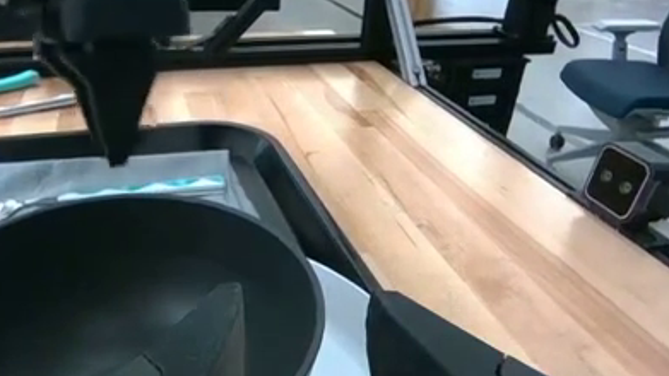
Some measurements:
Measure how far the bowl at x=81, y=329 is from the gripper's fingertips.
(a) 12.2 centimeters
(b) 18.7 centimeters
b
